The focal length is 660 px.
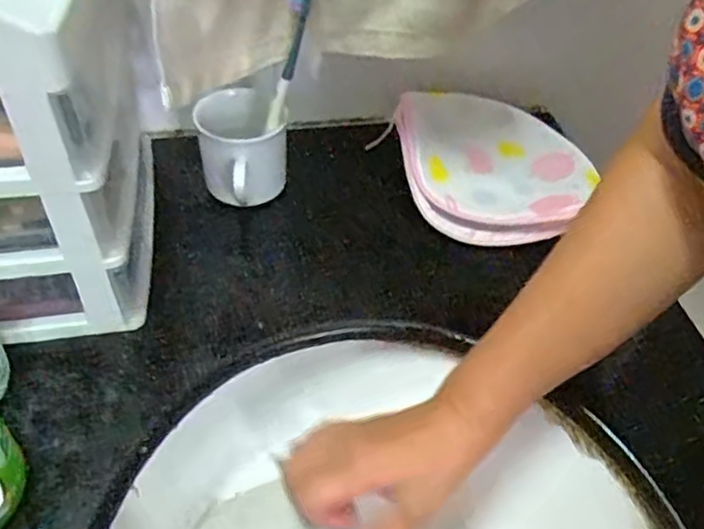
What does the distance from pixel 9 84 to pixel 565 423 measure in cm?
41.5

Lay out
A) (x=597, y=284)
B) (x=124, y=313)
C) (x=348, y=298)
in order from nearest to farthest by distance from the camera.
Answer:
(x=597, y=284)
(x=124, y=313)
(x=348, y=298)

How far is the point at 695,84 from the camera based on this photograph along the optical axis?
31.9 cm

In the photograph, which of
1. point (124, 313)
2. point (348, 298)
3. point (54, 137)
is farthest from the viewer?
point (348, 298)

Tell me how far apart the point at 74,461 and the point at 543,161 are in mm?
480

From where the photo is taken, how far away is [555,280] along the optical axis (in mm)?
420

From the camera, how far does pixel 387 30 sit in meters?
0.492

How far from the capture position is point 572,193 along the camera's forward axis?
57.6 cm

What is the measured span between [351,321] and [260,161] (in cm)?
15.6

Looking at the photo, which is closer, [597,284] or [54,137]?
[54,137]

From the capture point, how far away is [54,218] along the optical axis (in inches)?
16.07

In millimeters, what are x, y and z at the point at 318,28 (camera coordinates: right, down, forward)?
(-25, -175, 497)

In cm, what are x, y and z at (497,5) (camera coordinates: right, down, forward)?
(10.6, -18.7, 48.4)

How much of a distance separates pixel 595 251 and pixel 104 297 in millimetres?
330

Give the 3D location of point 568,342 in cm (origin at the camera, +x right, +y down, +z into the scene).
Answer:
(13.6, 4.9, 41.4)

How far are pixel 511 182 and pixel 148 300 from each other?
336 mm

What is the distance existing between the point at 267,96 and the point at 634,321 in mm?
370

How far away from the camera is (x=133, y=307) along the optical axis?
0.480 m

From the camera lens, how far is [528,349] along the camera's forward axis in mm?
417

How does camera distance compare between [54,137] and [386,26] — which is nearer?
[54,137]

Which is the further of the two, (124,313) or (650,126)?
(124,313)

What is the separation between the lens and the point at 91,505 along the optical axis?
40.6 cm

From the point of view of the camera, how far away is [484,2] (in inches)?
18.62
